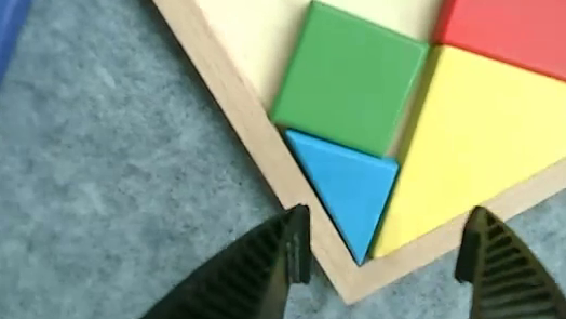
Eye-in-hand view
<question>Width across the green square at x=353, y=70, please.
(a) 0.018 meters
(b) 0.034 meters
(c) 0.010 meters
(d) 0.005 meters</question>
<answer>b</answer>
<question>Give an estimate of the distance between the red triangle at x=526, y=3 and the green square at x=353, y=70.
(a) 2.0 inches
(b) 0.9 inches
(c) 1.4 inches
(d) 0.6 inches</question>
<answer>a</answer>
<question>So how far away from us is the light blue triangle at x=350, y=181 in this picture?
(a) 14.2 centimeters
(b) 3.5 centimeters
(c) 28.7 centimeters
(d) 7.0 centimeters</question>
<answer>a</answer>
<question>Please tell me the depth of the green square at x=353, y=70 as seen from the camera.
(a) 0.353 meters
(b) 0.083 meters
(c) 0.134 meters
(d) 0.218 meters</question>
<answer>c</answer>
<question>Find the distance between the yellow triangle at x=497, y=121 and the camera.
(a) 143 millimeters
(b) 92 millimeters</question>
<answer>a</answer>
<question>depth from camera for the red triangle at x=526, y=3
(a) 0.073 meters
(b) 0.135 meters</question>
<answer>b</answer>
